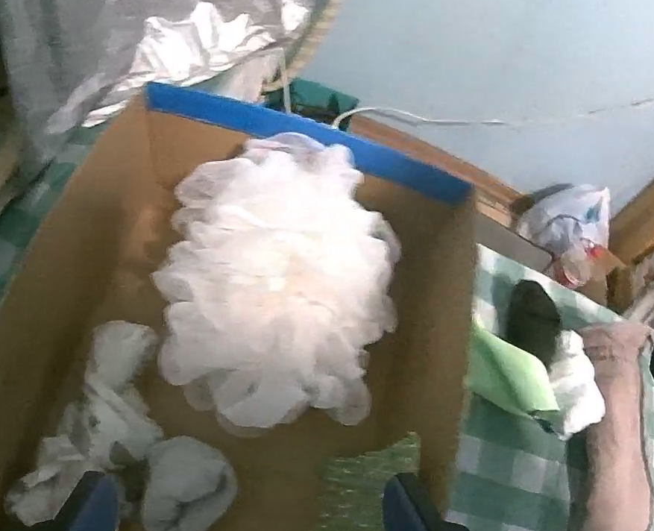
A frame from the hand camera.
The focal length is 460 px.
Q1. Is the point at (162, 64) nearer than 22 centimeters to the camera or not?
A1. No.

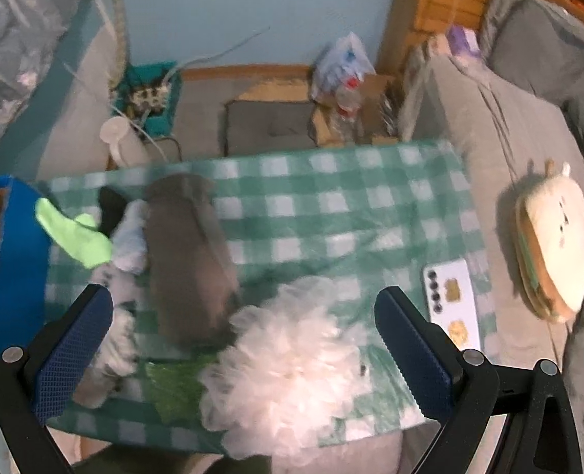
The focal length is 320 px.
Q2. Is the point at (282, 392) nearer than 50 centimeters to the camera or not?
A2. Yes.

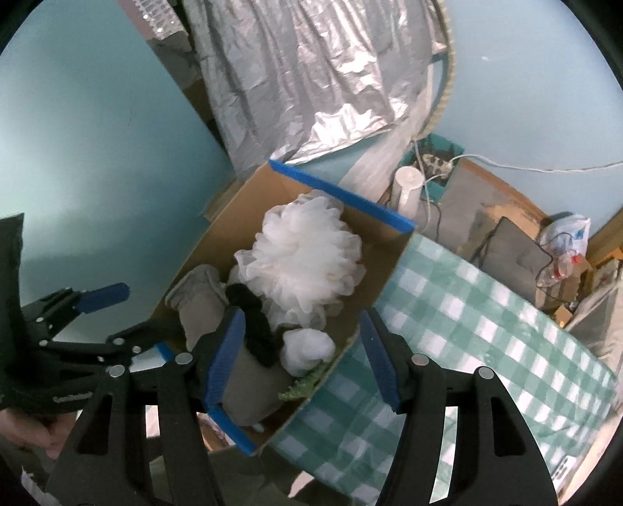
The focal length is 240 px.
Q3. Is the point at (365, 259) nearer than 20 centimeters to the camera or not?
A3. No.

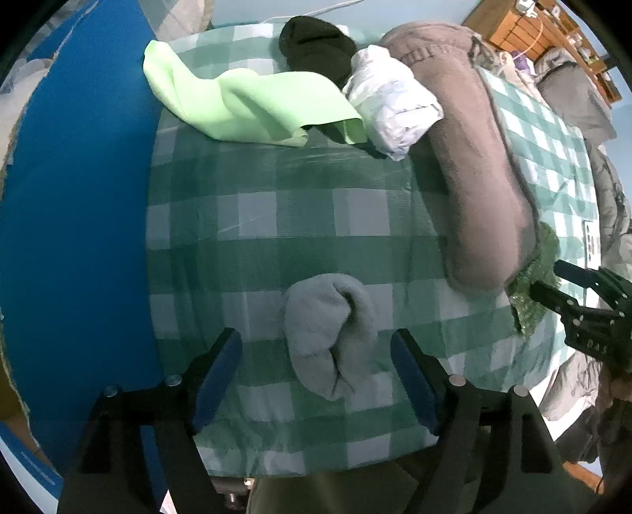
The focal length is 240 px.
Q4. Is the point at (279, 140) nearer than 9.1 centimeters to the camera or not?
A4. No.

